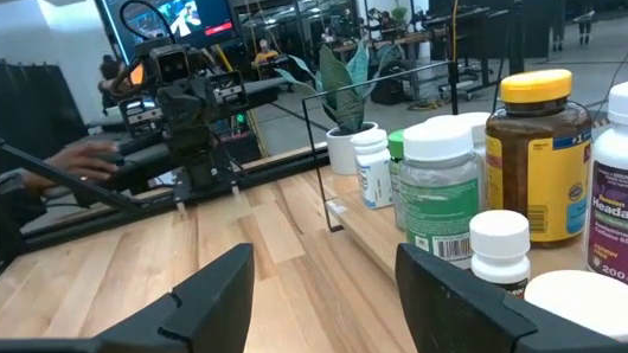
Is it the case that pixel (424,0) is closer to the camera than pixel (455,136)? Answer yes or no.
No
Depth estimate for pixel (74,76), please.
Around 4.160 m
Is the separation between pixel (170,281) and the camera under 0.6 m? Answer yes or no.
Yes
What depth would a depth sensor at the camera report for pixel (174,17)?
Around 1.136 m
